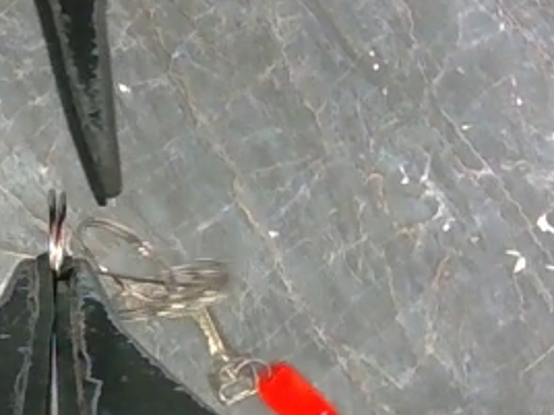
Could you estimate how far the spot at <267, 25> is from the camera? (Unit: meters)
0.473 m.

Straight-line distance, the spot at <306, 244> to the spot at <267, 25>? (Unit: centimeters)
11.5 cm.

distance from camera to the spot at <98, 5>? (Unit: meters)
0.115 m.

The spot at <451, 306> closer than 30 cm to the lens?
No.

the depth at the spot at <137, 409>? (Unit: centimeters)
8.7 cm.

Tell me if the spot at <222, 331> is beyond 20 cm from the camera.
Yes.

